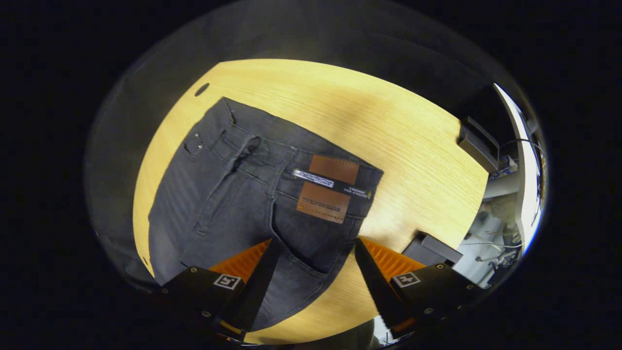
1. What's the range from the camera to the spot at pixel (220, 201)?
17.1 cm.
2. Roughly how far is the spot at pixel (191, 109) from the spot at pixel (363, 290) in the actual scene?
52.3 cm.
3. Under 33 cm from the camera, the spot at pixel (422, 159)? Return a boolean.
True
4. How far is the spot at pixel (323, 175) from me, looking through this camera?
16.0 cm.
